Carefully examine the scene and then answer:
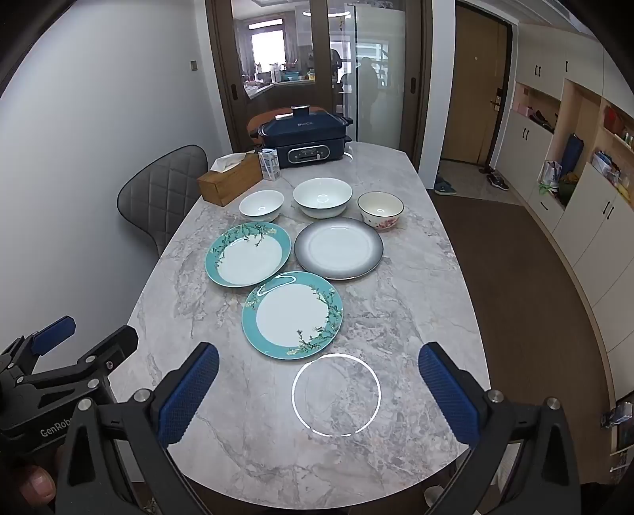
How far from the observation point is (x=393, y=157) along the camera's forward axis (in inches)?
42.61

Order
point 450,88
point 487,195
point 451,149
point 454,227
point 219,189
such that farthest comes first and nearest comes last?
point 451,149, point 487,195, point 454,227, point 450,88, point 219,189

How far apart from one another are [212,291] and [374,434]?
1.770 feet

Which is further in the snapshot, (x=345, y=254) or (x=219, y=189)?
(x=219, y=189)

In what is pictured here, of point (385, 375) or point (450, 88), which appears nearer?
point (385, 375)

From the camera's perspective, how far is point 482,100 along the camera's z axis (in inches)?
83.48

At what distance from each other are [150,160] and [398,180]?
1.310 metres

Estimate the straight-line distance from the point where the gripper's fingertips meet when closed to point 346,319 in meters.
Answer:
0.427

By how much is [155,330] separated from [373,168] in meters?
1.043

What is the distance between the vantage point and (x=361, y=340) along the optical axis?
515 mm

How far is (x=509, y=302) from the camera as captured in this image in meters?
1.488

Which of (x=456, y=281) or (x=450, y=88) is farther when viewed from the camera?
(x=450, y=88)

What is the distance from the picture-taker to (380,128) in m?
2.024

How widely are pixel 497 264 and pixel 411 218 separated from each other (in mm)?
1598

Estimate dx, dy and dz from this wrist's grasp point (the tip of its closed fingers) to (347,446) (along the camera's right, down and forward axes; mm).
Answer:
(56, 296, 251)

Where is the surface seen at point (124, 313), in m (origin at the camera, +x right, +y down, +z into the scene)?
(-0.954, 0.199, 0.914)

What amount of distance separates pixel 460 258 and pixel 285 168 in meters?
1.572

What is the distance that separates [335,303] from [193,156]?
1.123 m

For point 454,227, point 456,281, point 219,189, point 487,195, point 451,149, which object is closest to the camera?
point 456,281

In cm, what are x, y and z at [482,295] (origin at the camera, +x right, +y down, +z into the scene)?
(125.9, 17.2, 156.0)

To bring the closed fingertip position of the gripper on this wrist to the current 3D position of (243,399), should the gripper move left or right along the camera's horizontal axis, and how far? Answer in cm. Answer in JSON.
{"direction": "left", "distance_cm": 15.5}

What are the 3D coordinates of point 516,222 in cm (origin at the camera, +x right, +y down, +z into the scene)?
(225.9, -57.5, 206.1)

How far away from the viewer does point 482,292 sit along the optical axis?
1573 mm

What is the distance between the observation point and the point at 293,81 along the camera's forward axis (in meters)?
1.621

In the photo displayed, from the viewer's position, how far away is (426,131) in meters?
1.786

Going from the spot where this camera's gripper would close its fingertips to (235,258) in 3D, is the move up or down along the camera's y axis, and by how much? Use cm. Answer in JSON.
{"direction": "up", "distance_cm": 7.7}

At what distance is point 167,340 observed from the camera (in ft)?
1.819
